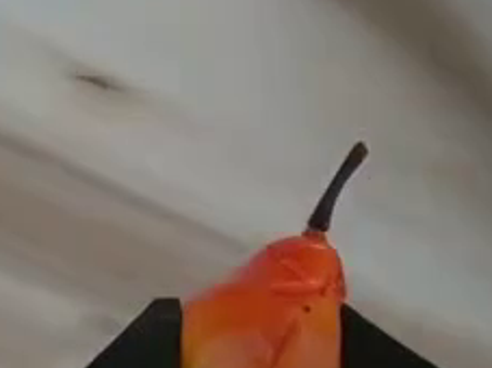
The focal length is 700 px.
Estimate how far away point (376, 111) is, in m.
0.218
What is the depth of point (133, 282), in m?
0.208
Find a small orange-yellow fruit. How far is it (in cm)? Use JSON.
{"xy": [261, 364], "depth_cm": 8.8}
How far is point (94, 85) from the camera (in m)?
0.189
